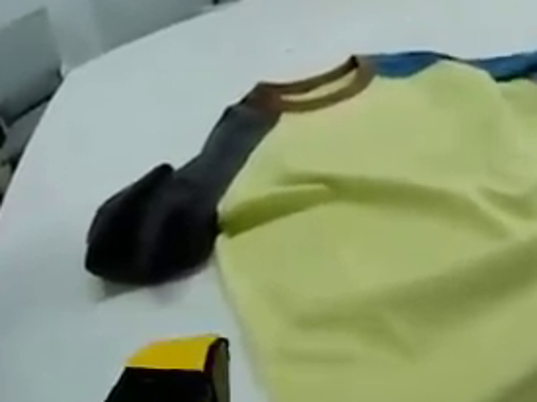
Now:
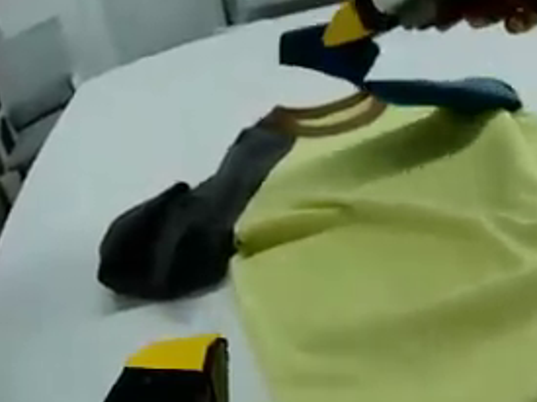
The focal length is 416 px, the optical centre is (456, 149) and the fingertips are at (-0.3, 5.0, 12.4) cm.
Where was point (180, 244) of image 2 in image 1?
[164, 227]
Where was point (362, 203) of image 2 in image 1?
[346, 178]
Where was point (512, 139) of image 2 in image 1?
[498, 109]
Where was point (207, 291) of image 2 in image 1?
[193, 273]
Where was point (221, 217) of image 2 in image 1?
[205, 198]
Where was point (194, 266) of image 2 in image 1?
[178, 248]
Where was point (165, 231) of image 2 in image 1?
[149, 214]
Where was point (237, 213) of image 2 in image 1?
[221, 193]
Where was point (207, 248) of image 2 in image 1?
[192, 230]
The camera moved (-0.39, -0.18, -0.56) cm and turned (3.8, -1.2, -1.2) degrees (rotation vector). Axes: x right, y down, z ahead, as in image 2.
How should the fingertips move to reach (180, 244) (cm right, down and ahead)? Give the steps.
Same point in image 1: (164, 227)
Lens distortion: too large to triangulate
Depth by eye ≈ 22.7 cm
Right of the camera ≈ -18.3 cm
Down from the camera ≈ 6.3 cm
From the fingertips = (right, down, depth) − fingertips = (-18.3, 6.3, 22.7) − (-0.3, 5.0, 12.4) = (-18.0, 1.3, 10.3) cm
Between the fingers? no
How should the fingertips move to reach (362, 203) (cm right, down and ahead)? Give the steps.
Same point in image 1: (346, 178)
Lens distortion: small
Without the rotation = (346, 178) rotated by (-3.8, 1.2, 1.2) degrees = (354, 203)
Parallax in x = 354 − 362 = -8 px, too small to triangulate
Depth by eye ≈ 29.3 cm
Right of the camera ≈ -6.8 cm
Down from the camera ≈ 3.9 cm
From the fingertips = (right, down, depth) − fingertips = (-6.8, 3.9, 29.3) − (-0.3, 5.0, 12.4) = (-6.5, -1.1, 16.9) cm
Between the fingers? no
